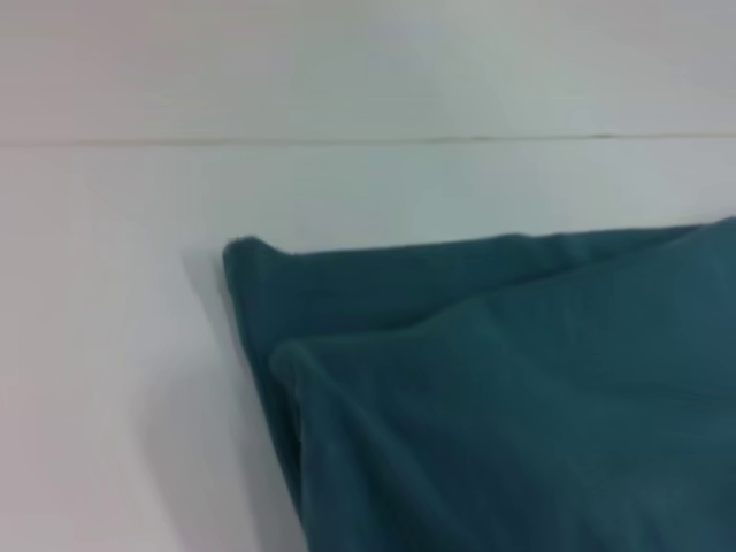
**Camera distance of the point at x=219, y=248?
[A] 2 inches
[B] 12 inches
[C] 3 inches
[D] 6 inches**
[B]

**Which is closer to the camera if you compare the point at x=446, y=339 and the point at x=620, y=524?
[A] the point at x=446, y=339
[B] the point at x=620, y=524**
[B]

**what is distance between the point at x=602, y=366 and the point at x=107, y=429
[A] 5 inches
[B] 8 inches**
[B]

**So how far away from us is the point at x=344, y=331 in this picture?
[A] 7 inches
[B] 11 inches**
[B]

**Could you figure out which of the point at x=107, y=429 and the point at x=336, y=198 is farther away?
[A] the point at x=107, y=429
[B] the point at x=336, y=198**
[B]

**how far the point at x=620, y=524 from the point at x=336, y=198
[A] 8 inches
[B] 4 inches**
[A]

